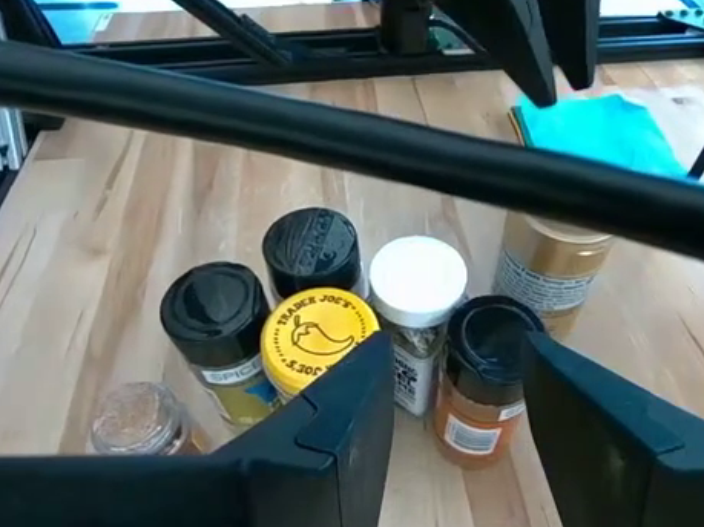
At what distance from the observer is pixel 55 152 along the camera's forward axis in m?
0.476

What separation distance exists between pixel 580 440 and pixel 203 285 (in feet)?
0.616

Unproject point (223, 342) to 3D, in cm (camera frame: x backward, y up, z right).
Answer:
(-21.5, -3.3, -5.3)

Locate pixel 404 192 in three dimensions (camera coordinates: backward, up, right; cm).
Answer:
(-41.5, 6.0, 4.5)

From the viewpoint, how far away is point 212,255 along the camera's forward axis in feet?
1.259

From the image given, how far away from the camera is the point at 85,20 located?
633mm

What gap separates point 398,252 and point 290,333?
6.3 cm

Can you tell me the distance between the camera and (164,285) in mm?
368

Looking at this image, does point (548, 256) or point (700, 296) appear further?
point (700, 296)

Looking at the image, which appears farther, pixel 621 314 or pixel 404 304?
pixel 621 314

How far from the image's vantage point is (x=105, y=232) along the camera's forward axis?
40.7 cm

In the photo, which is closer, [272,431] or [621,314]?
[272,431]

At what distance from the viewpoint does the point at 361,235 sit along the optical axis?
0.387 meters

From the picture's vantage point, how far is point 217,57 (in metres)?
0.553

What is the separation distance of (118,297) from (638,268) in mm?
375

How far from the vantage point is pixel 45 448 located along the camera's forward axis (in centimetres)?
29.8

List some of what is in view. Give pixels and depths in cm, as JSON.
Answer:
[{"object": "yellow-lidded jar", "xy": [319, 339], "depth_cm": 20.4}, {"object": "white-lidded jar", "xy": [419, 281], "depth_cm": 22.1}, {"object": "teal cloth", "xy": [597, 127], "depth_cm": 43.6}]

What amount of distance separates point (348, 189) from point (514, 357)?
0.258 meters
